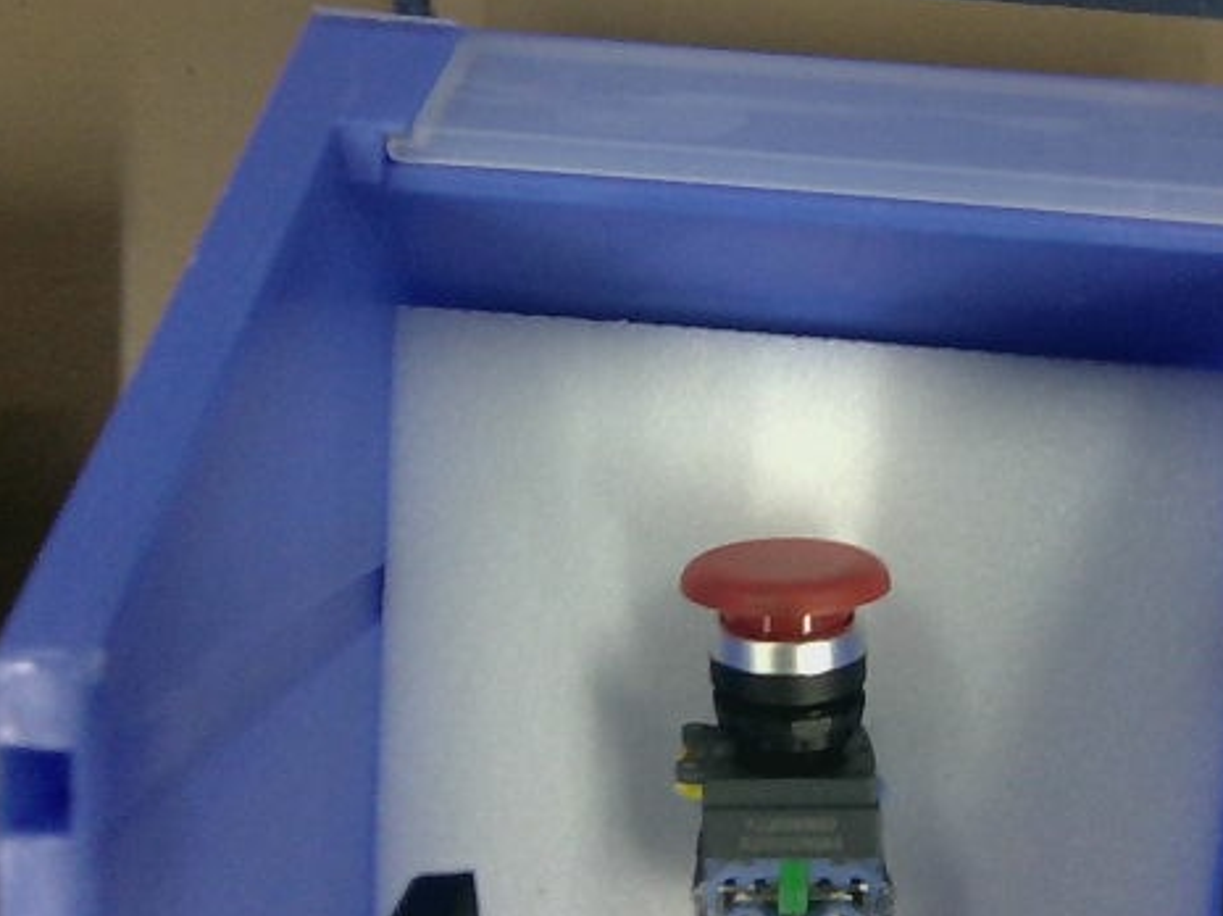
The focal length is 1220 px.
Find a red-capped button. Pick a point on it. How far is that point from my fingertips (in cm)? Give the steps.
Where the fingertips would meet: pixel (844, 898), depth ≈ 16.0 cm
Red-capped button: pixel (777, 588), depth ≈ 21.4 cm
Ahead = object depth - fingertip depth = 21.4 - 16.0 = 5.4 cm
Right of the fingertips ≈ -0.8 cm
Down from the fingertips ≈ -3.5 cm
Distance = √(ahead² + right² + down²) = √(5.4² + (-0.8)² + (-3.5)²) = 6.5 cm
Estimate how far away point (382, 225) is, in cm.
21.4
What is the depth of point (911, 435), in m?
0.246
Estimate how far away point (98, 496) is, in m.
0.153
